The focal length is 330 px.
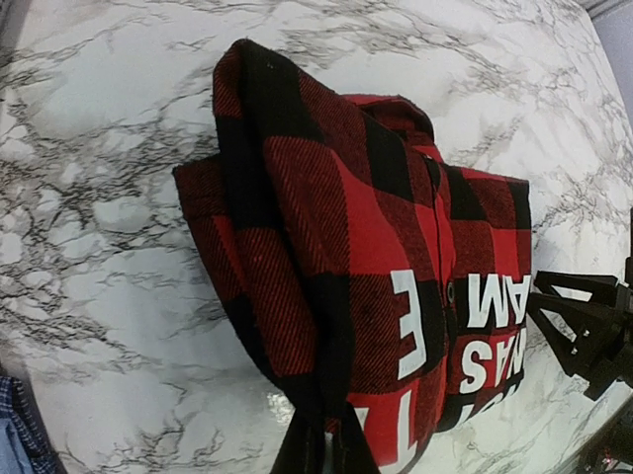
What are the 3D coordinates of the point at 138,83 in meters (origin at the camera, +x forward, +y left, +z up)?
(0.185, 0.125, 0.109)

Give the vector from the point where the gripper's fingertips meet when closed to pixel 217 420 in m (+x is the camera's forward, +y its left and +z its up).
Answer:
(0.097, 0.070, -0.062)

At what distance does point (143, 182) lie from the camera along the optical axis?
0.186 m

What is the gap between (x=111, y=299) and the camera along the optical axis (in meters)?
0.176

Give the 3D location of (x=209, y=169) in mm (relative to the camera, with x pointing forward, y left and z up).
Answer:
(90, 32, 21)

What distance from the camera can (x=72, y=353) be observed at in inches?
6.51

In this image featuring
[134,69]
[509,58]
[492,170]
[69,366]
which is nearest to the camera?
[69,366]

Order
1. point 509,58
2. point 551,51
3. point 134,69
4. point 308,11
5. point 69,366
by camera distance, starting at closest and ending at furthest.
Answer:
point 69,366, point 134,69, point 308,11, point 509,58, point 551,51

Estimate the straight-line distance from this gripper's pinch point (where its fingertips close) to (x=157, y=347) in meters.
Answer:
0.137

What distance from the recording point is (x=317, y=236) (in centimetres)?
8.5

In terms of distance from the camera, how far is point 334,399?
0.082 metres

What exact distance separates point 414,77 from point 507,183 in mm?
114

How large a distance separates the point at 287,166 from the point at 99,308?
0.555 ft

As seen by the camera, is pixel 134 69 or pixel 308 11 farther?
pixel 308 11

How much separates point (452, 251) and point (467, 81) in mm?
180

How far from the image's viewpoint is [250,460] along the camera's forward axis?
0.194 meters

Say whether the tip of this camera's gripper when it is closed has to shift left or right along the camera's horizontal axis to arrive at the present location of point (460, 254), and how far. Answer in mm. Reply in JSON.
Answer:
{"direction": "right", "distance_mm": 84}

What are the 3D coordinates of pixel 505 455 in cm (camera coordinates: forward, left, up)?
(26.0, -18.9, -21.9)

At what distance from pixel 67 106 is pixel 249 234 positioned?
7.92 inches

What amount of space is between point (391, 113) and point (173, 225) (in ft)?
0.504

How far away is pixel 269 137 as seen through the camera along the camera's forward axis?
0.273 ft

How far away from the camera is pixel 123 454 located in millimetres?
169

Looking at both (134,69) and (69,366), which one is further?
(134,69)

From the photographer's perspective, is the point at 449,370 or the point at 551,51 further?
the point at 551,51

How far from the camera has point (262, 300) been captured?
8.3 cm

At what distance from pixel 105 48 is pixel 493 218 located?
302 mm

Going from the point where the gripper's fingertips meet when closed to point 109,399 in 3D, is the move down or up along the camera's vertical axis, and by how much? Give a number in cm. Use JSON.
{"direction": "down", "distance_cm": 4.8}
